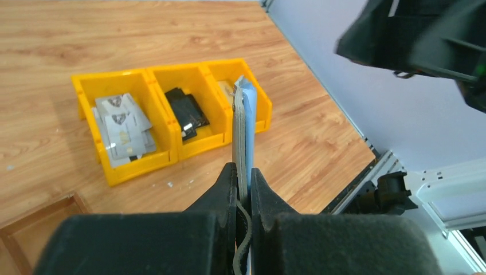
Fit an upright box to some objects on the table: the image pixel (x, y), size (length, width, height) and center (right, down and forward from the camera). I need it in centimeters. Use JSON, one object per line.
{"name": "yellow plastic bin", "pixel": [88, 87], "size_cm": [17.9, 12.4, 8.0], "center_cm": [-20.2, -1.9, 43.3]}

